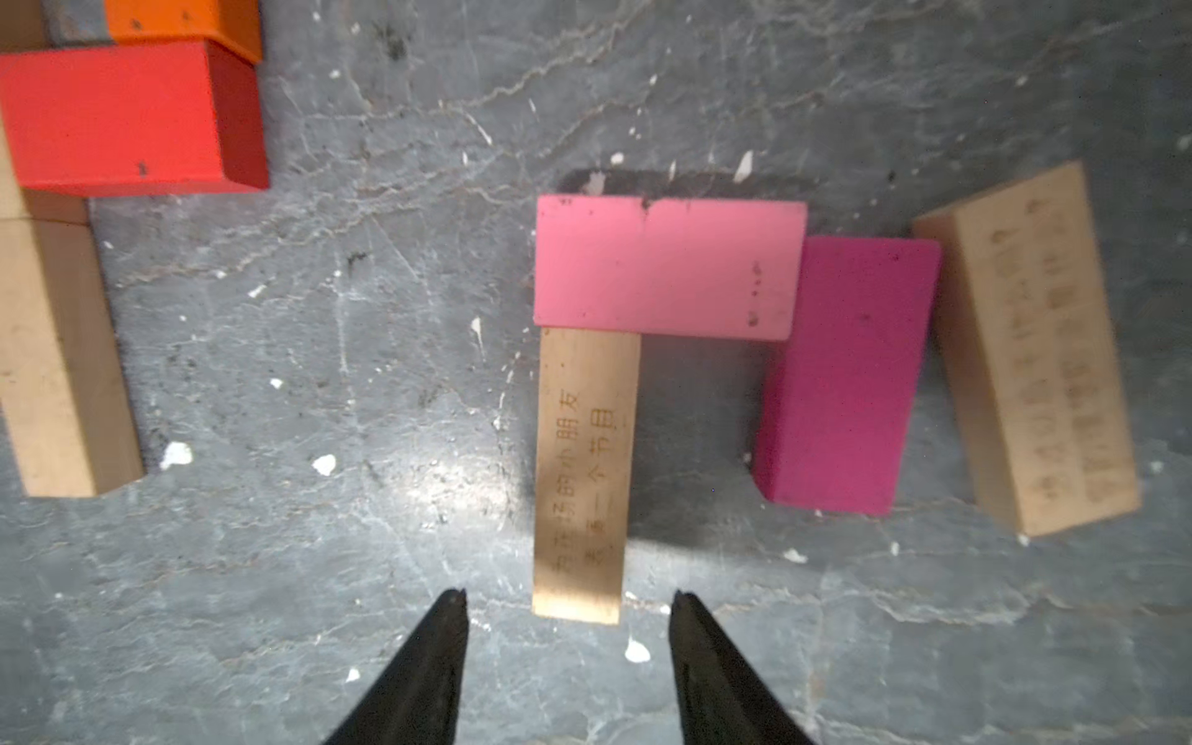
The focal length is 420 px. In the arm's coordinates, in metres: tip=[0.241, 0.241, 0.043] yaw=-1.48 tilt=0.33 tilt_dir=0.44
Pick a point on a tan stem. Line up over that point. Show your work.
Tan stem: pixel (579, 478)
Spot straight below the gripper: (584, 565)
Error right in the picture ≈ -0.002 m
Error up in the picture ≈ 0.023 m
Picture right, in the arm's axes = (cos(yaw), sin(yaw)) = (cos(-1.48), sin(-1.48)) = (0.091, -0.996)
Picture up, in the arm's axes = (-sin(yaw), cos(yaw)) = (0.996, 0.091)
Move = error right × picture right + error up × picture up = -0.002 × (0.091, -0.996) + 0.023 × (0.996, 0.091) = (0.023, 0.004) m
Target = tip + move = (0.241, 0.241) + (0.023, 0.004) = (0.264, 0.245) m
Length of the move = √(0.023² + 0.004²) = 0.023 m
Already lined up (within 0.02 m)? 0.023 ≥ 0.02, so no
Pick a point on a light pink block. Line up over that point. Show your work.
Light pink block: pixel (668, 269)
Spot straight below the gripper: (584, 565)
Error right in the picture ≈ 0.019 m
Error up in the picture ≈ 0.073 m
Picture right, in the arm's axes = (cos(yaw), sin(yaw)) = (cos(-1.48), sin(-1.48)) = (0.091, -0.996)
Picture up, in the arm's axes = (-sin(yaw), cos(yaw)) = (0.996, 0.091)
Move = error right × picture right + error up × picture up = 0.019 × (0.091, -0.996) + 0.073 × (0.996, 0.091) = (0.074, -0.012) m
Target = tip + move = (0.241, 0.241) + (0.074, -0.012) = (0.315, 0.229) m
Length of the move = √(0.074² + (-0.012)²) = 0.075 m
Already lined up (within 0.02 m)? 0.075 ≥ 0.02, so no
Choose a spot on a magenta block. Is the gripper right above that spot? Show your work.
Magenta block: pixel (845, 374)
Spot straight below the gripper: (584, 565)
Error right in the picture ≈ 0.060 m
Error up in the picture ≈ 0.051 m
Picture right, in the arm's axes = (cos(yaw), sin(yaw)) = (cos(-1.48), sin(-1.48)) = (0.091, -0.996)
Picture up, in the arm's axes = (-sin(yaw), cos(yaw)) = (0.996, 0.091)
Move = error right × picture right + error up × picture up = 0.060 × (0.091, -0.996) + 0.051 × (0.996, 0.091) = (0.056, -0.055) m
Target = tip + move = (0.241, 0.241) + (0.056, -0.055) = (0.297, 0.186) m
Length of the move = √(0.056² + (-0.055)²) = 0.078 m
Lined up (within 0.02 m)? 0.078 ≥ 0.02, so no
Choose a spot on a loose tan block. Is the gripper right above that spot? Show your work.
Loose tan block: pixel (1033, 348)
Spot straight below the gripper: (584, 565)
Error right in the picture ≈ 0.099 m
Error up in the picture ≈ 0.057 m
Picture right, in the arm's axes = (cos(yaw), sin(yaw)) = (cos(-1.48), sin(-1.48)) = (0.091, -0.996)
Picture up, in the arm's axes = (-sin(yaw), cos(yaw)) = (0.996, 0.091)
Move = error right × picture right + error up × picture up = 0.099 × (0.091, -0.996) + 0.057 × (0.996, 0.091) = (0.066, -0.093) m
Target = tip + move = (0.241, 0.241) + (0.066, -0.093) = (0.307, 0.148) m
Length of the move = √(0.066² + (-0.093)²) = 0.114 m
Lined up (within 0.02 m)? 0.114 ≥ 0.02, so no
